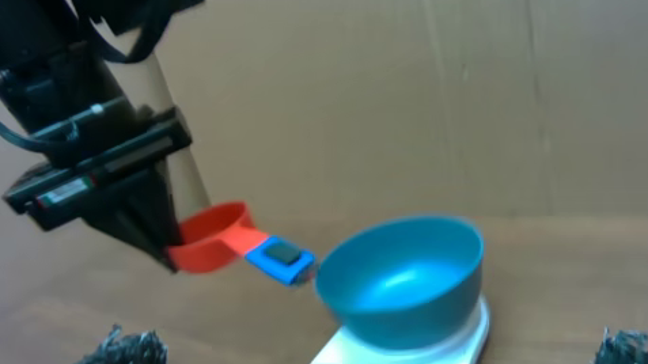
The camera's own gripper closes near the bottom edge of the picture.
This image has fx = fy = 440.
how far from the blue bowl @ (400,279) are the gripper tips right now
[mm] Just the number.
407
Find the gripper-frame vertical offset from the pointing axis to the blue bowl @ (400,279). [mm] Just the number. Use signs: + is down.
218
